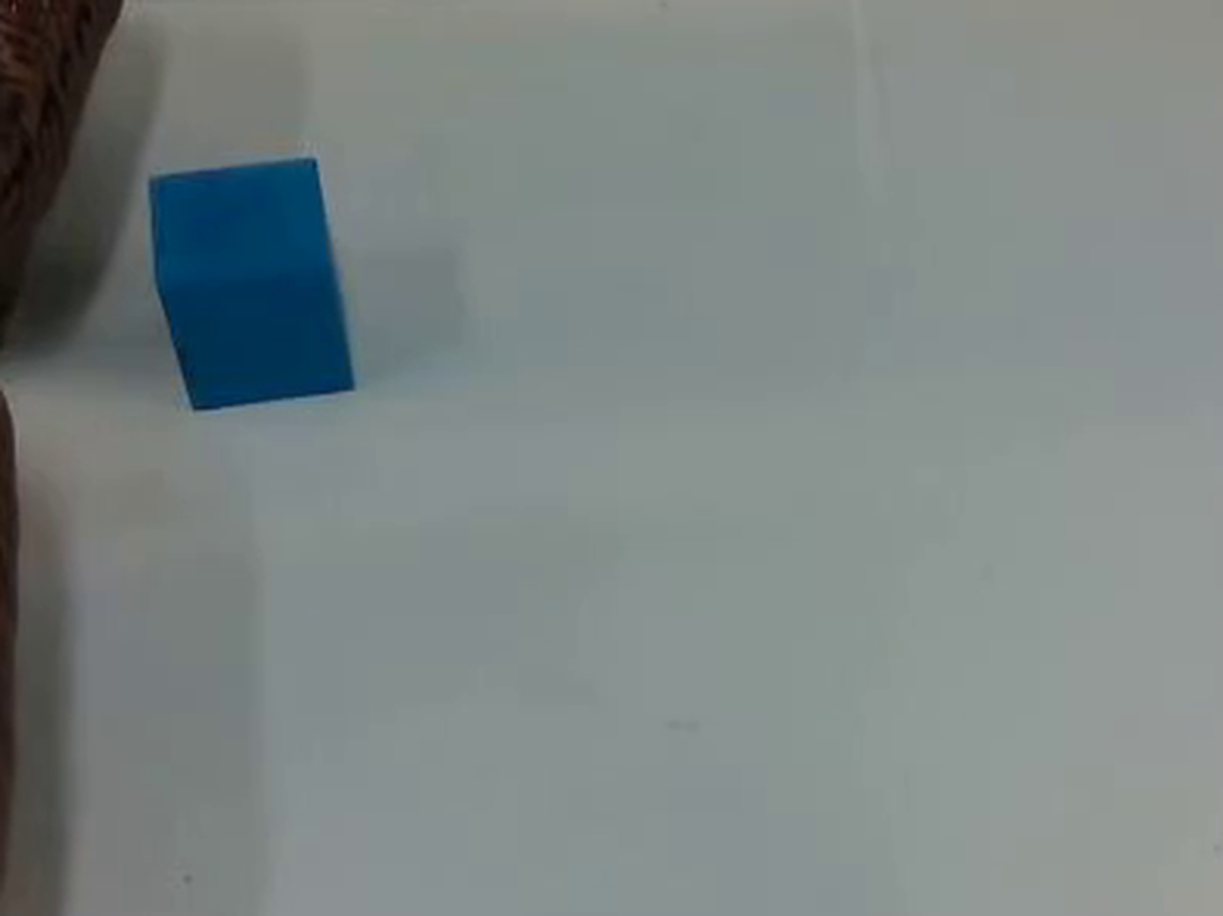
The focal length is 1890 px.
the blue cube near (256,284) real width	0.050 m.
